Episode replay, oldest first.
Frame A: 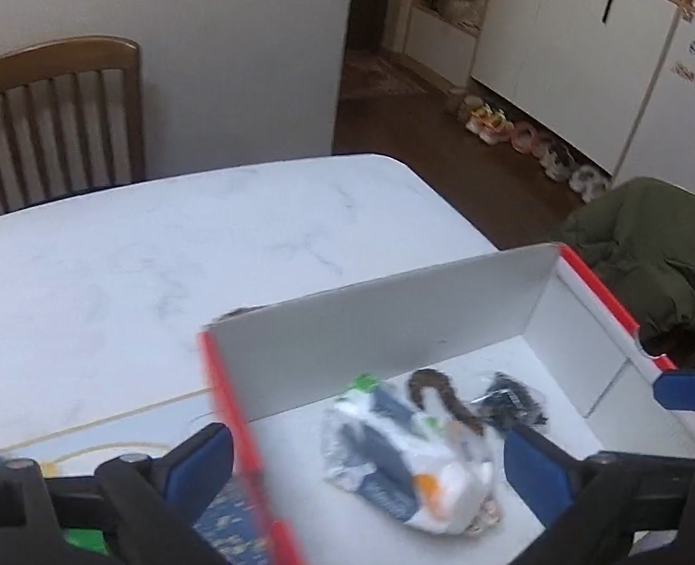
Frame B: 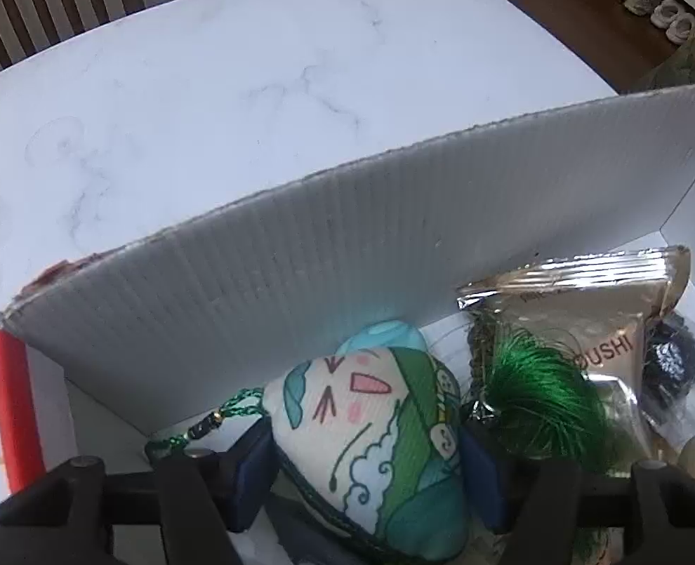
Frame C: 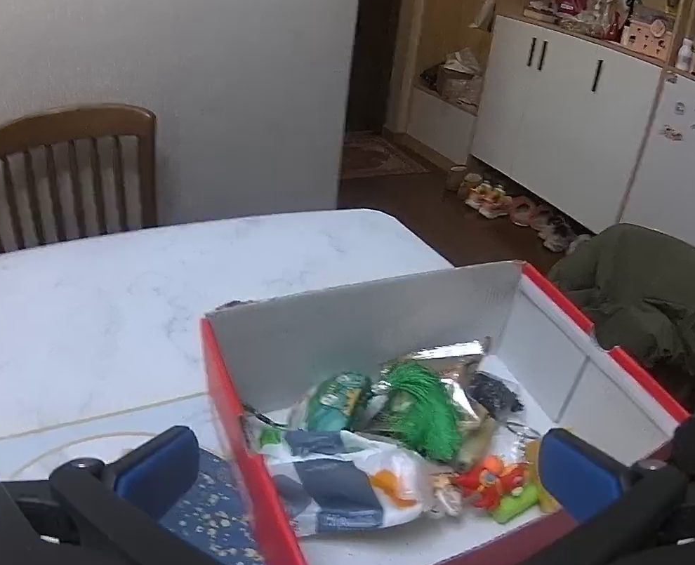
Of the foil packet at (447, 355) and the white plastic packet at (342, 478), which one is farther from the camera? The foil packet.
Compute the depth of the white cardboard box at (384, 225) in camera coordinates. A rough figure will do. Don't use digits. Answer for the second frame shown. One hundred fifty-two millimetres.
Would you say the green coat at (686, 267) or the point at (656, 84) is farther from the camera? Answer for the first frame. The point at (656, 84).
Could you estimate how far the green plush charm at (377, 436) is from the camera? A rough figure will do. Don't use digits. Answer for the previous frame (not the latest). One hundred thirty millimetres.
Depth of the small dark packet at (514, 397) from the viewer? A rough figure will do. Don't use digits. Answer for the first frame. Three hundred sixty-two millimetres.
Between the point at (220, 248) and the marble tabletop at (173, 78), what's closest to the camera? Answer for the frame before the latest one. The point at (220, 248).
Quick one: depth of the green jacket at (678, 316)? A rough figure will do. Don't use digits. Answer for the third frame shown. Six hundred eighty-six millimetres.
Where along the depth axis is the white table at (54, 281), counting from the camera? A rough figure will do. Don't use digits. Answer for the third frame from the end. Four hundred thirty-six millimetres.
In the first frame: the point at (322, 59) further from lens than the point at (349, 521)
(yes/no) Yes.
